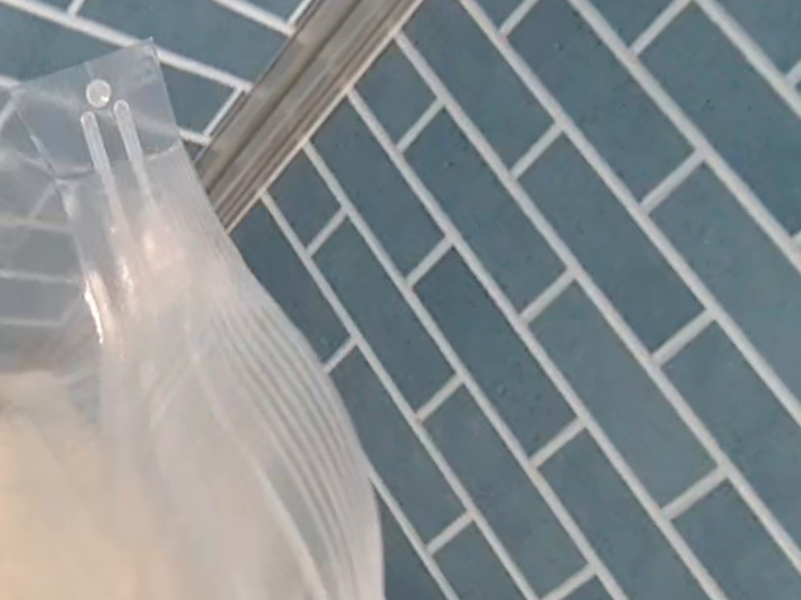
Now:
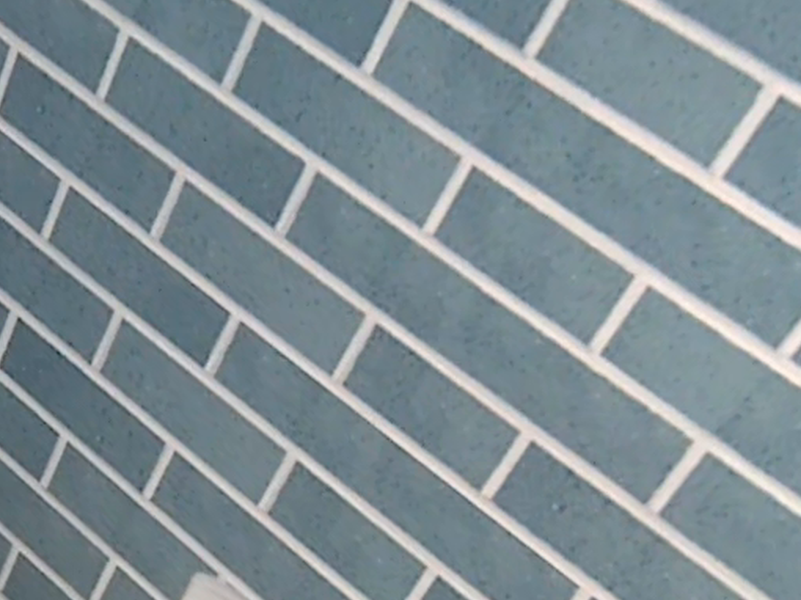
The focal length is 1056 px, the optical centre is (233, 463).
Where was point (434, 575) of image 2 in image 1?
out of view
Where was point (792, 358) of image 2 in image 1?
out of view
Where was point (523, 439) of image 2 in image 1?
out of view
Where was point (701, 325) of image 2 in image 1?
out of view
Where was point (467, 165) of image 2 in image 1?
out of view
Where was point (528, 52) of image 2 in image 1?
out of view
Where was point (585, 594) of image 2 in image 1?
out of view
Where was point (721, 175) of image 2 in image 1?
out of view
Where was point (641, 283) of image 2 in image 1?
out of view
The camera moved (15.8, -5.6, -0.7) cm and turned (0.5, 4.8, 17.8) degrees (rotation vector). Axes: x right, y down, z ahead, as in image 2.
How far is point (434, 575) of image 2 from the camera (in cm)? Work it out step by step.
Same point in image 1: out of view, so can't triangulate
Depth ≈ 52.9 cm
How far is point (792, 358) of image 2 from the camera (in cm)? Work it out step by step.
Same point in image 1: out of view, so can't triangulate
Depth ≈ 43.0 cm
